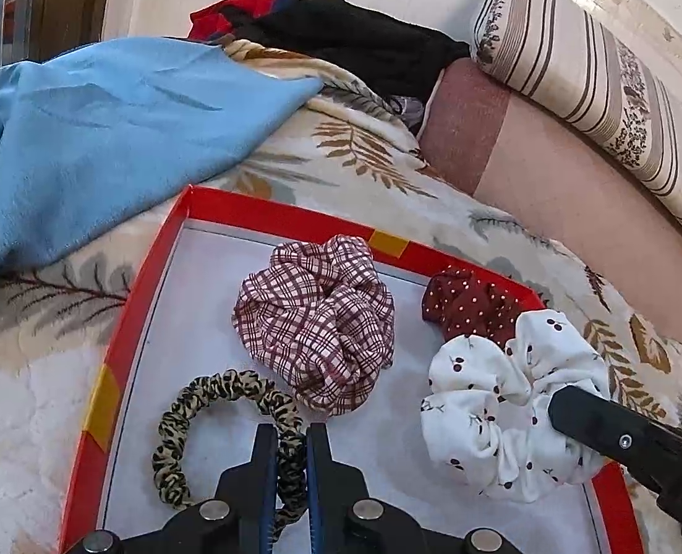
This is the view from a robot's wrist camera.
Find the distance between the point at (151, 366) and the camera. 13.4 cm
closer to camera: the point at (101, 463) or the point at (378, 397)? the point at (101, 463)
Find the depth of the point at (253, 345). 15.0 cm
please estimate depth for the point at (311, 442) 10.1 cm
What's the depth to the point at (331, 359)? 12.8 cm
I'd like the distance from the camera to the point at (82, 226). 17.6 cm
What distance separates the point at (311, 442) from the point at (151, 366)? 7.5 cm
